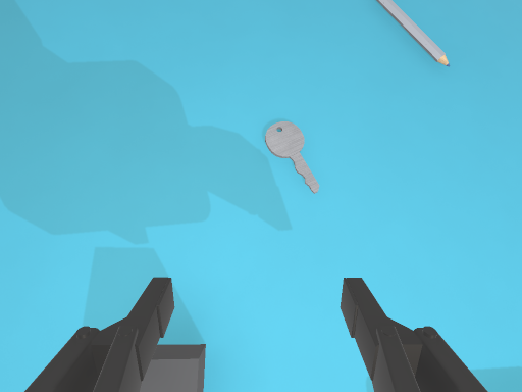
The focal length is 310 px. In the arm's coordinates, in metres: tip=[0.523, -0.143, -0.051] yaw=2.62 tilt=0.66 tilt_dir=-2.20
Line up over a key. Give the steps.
Key: pixel (291, 149)
Where the gripper would land if lowered vertically: (252, 292)
Error right in the image ≈ 0.025 m
Error up in the image ≈ 0.094 m
Image right, in the arm's axes = (cos(yaw), sin(yaw)) = (cos(2.62), sin(2.62)) = (-0.867, 0.498)
Image up, in the arm's axes = (-sin(yaw), cos(yaw)) = (-0.498, -0.867)
Move = error right * image right + error up * image up = 0.025 * (-0.867, 0.498) + 0.094 * (-0.498, -0.867) = (-0.068, -0.069) m
New position = tip + move = (0.523, -0.143) + (-0.068, -0.069) = (0.455, -0.212) m
Length of the move = sqrt((-0.068)^2 + (-0.069)^2) = 0.097 m
Already lined up (within 0.02 m)? 0.097 >= 0.02, so no
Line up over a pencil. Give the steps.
Pencil: pixel (415, 32)
Where the gripper would land if lowered vertically: (252, 292)
Error right in the image ≈ 0.129 m
Error up in the image ≈ 0.202 m
Image right, in the arm's axes = (cos(yaw), sin(yaw)) = (cos(2.62), sin(2.62)) = (-0.867, 0.498)
Image up, in the arm's axes = (-sin(yaw), cos(yaw)) = (-0.498, -0.867)
Move = error right * image right + error up * image up = 0.129 * (-0.867, 0.498) + 0.202 * (-0.498, -0.867) = (-0.212, -0.111) m
New position = tip + move = (0.523, -0.143) + (-0.212, -0.111) = (0.311, -0.254) m
Length of the move = sqrt((-0.212)^2 + (-0.111)^2) = 0.239 m
Already lined up (within 0.02 m)? 0.239 >= 0.02, so no
